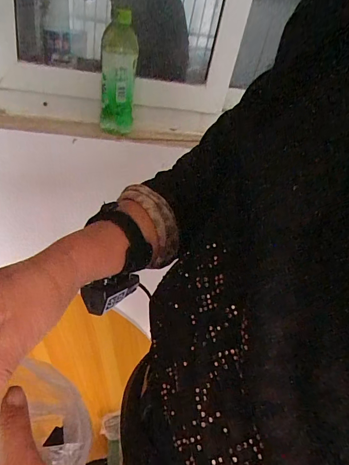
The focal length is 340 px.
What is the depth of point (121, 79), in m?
0.674
